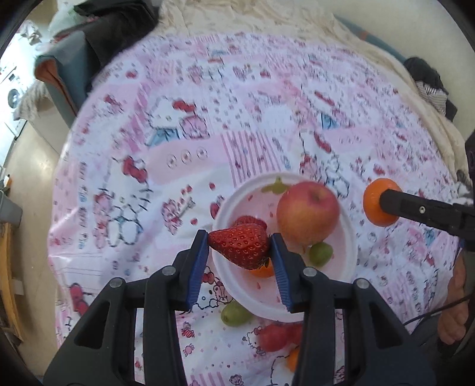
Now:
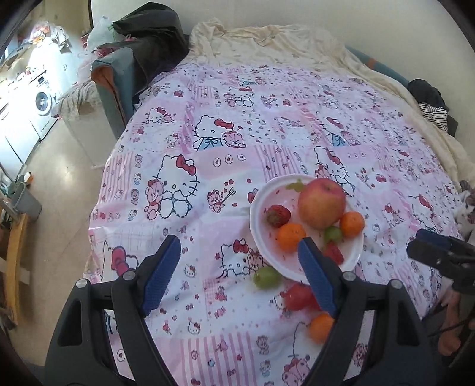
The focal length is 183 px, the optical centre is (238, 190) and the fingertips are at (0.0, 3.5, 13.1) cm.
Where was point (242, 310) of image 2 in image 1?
[212, 349]
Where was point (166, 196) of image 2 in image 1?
[113, 215]
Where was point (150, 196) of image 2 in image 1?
[97, 216]
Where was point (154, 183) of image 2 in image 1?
[100, 198]
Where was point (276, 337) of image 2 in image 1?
[251, 373]
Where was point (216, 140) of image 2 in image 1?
[171, 131]
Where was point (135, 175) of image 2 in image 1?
[81, 189]
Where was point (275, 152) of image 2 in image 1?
[248, 142]
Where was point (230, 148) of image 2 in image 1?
[188, 140]
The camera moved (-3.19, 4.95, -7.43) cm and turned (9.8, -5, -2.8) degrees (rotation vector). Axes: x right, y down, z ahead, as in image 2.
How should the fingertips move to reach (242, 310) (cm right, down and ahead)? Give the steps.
Match in image 1: (212, 349)
Lens distortion: too large to triangulate
Estimated depth ≈ 18.7 cm
Right of the camera ≈ 0.5 cm
Down from the camera ≈ 14.5 cm
Offset = (right, down, depth) − fingertips = (0.5, 14.5, 18.7) − (0.0, 3.5, 13.1) = (0.5, 11.0, 5.6) cm
Between the fingers? no
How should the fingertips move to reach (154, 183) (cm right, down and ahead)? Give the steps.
Match in image 1: (100, 198)
Lens distortion: large, but it has little effect on this depth
With the camera's turn undone = (100, 198) rotated by (-9.8, 5, 2.8) degrees = (120, 222)
Parallax in y = 222 − 183 = 39 px
Pixels from centre = 222 − 190 = 32 px
Depth = (focal length × move down − pixels from centre × move ahead) ÷ parallax = (183 × 4.95 − 32 × (-7.43)) ÷ 39 = (905.85 − (-237.76)) ÷ 39 = 1143.61 ÷ 39 = 29.3 cm
Right of the camera ≈ -14.6 cm
Down from the camera ≈ -1.2 cm
Offset = (right, down, depth) − fingertips = (-14.6, -1.2, 29.3) − (0.0, 3.5, 13.1) = (-14.6, -4.7, 16.2) cm
Between the fingers? no
